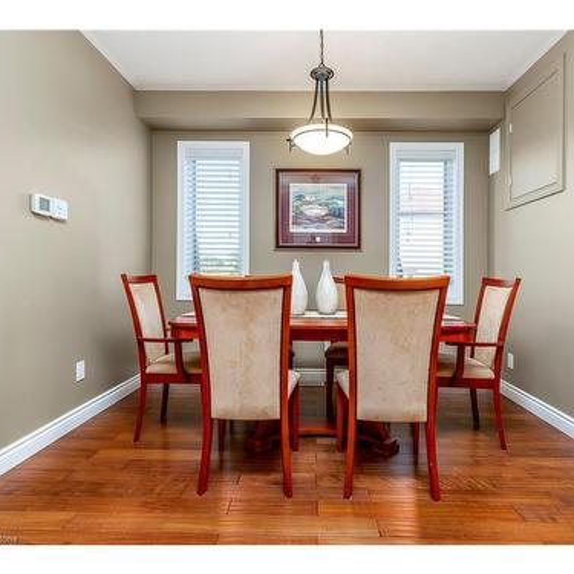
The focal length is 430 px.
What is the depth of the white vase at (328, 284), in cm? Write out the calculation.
Opposite edges: (323, 260), (328, 314)
True size ≈ 35.0 cm
Size in pixels = sqrt((328 - 323)^2 + (314 - 260)^2) = 54 px
Distance = focal length * true size / size in pixels = 430 * 35.0 / 54 = 278.7 cm
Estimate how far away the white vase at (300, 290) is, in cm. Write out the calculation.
Opposite edges: (296, 259), (296, 315)
True size ≈ 35.8 cm
Size in pixels = 315 - 259 = 56 px
Distance = focal length * true size / size in pixels = 430 * 35.8 / 56 = 274.9 cm
